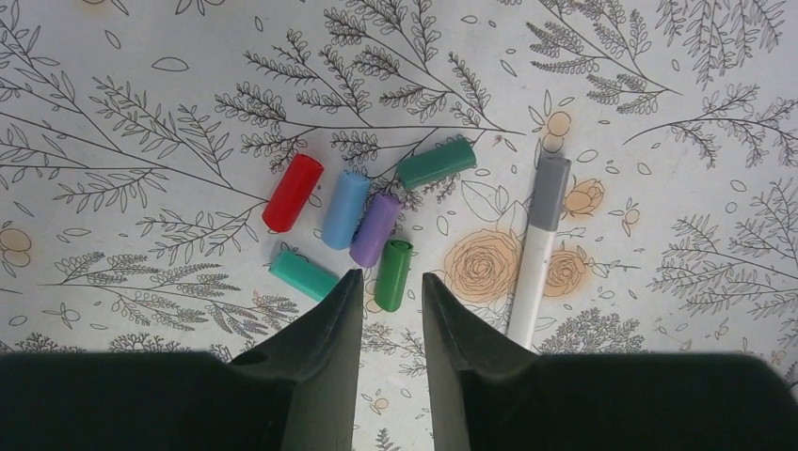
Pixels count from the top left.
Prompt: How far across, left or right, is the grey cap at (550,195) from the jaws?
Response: The TCP must translate sideways to align with the grey cap at (550,195), by 0.066 m to the right.

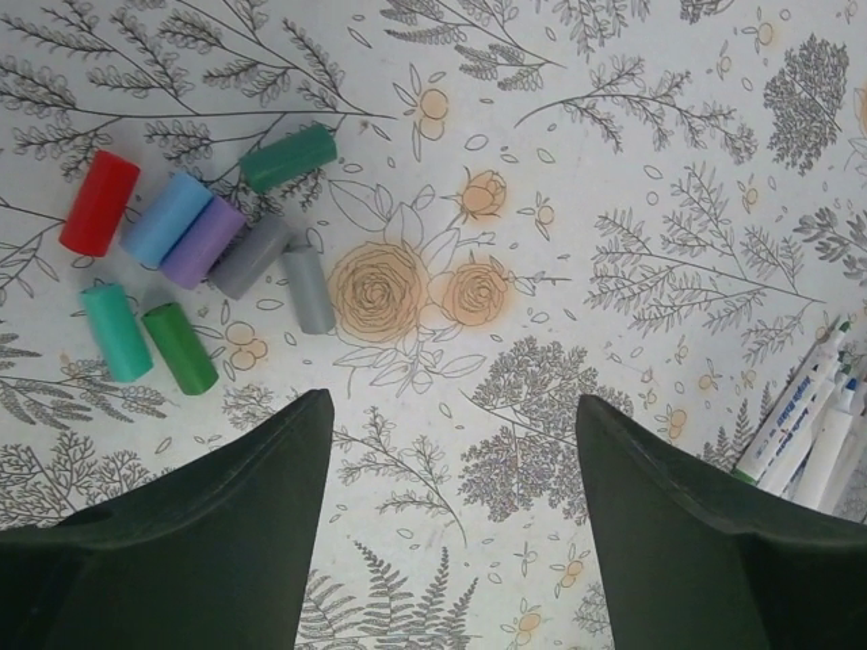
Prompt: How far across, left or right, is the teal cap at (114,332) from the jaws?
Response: The TCP must translate sideways to align with the teal cap at (114,332), by 0.108 m to the left.

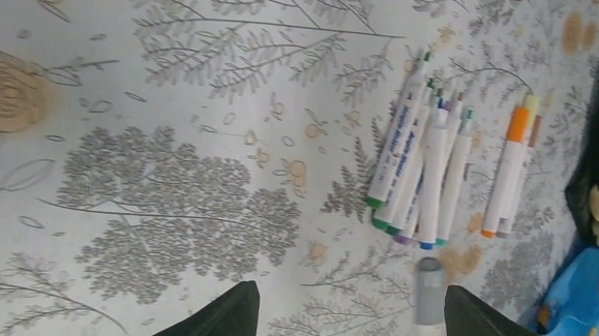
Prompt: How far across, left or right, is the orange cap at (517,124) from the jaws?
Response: The TCP must translate sideways to align with the orange cap at (517,124), by 0.145 m to the right.

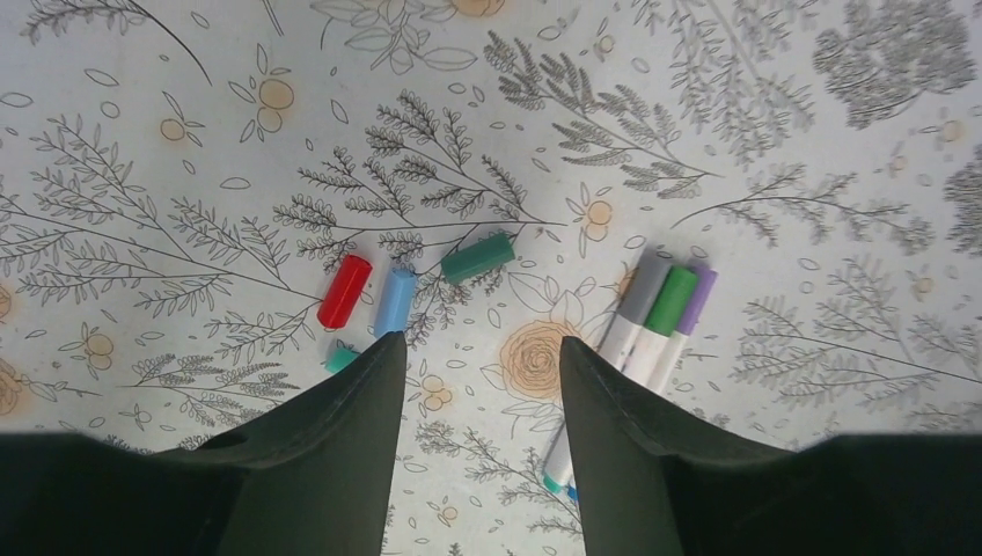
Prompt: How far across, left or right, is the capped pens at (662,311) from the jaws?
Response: The TCP must translate sideways to align with the capped pens at (662,311), by 0.076 m to the right.

